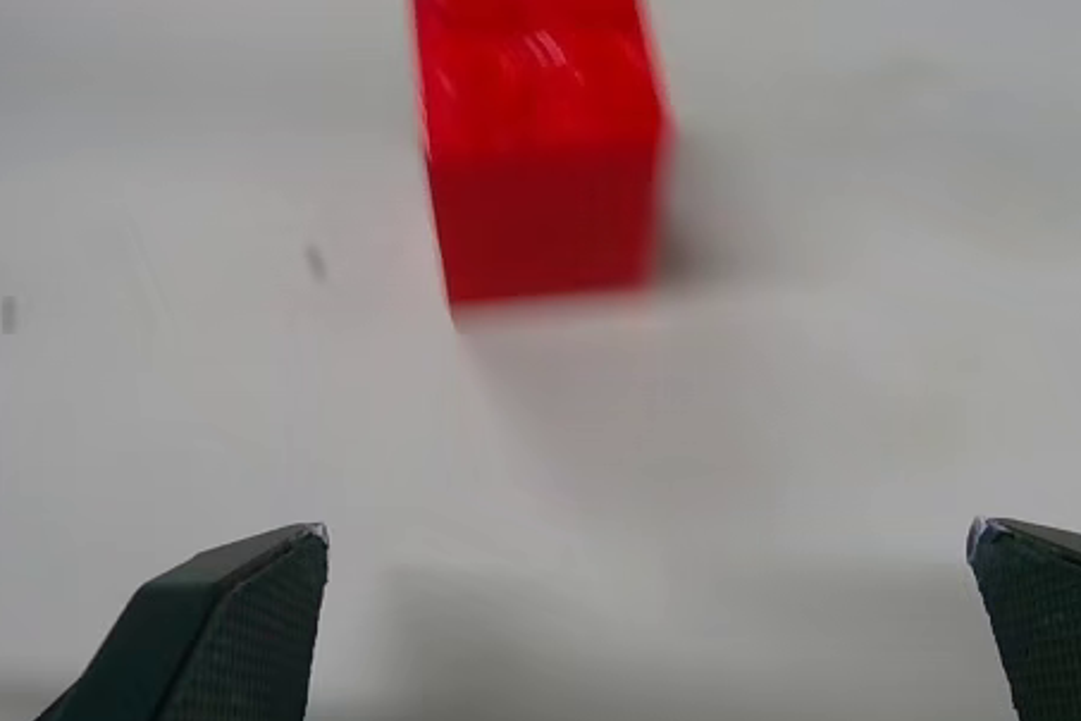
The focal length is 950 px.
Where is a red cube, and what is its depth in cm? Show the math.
Pixel: (545, 120)
Endpoints: (423, 134), (665, 111)
Size in pixels = √((665 - 423)² + (134 - 111)²) = 243 px
True size ≈ 2.9 cm
Distance = focal length × true size / size in pixels = 950 × 2.9 / 243 = 11.3 cm
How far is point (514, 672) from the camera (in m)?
0.114
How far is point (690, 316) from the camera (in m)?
0.140
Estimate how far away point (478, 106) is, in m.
0.114
